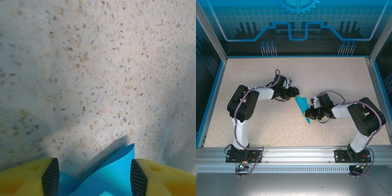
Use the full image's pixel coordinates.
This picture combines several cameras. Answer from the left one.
Prompt: The paper near column 107, row 186 is how far from the camera, in centimeters?
Response: Close to 12.3 centimeters.

Prompt: What's the depth of pixel column 193, row 148 in this frame, in centimeters?
Response: That's 30.4 centimeters.

Prompt: From the camera's point of view, which is nearer: pixel column 127, row 177 or pixel column 178, row 149?
Response: Pixel column 127, row 177 sits closer.

